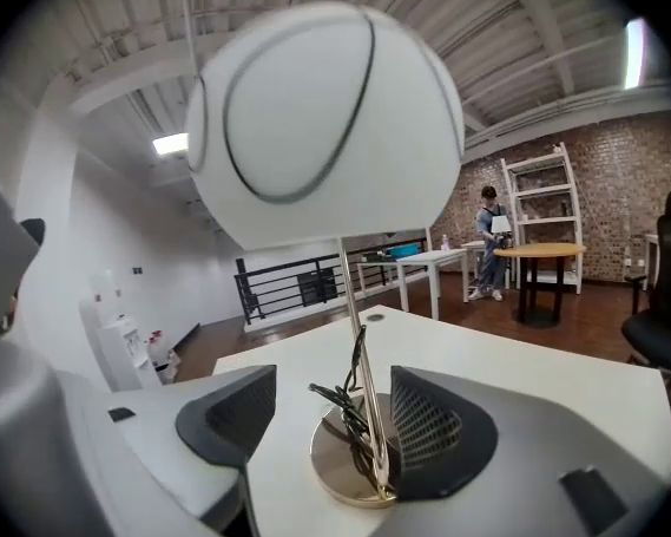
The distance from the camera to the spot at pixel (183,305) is 282 centimetres.
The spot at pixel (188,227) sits 350 centimetres from the camera.
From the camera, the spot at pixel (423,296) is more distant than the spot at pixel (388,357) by 254 centimetres.
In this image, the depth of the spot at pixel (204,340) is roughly 262 centimetres.
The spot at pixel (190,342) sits 255 centimetres from the camera.
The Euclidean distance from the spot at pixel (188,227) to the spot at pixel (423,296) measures 535 centimetres.
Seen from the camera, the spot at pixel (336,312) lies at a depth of 310 centimetres.
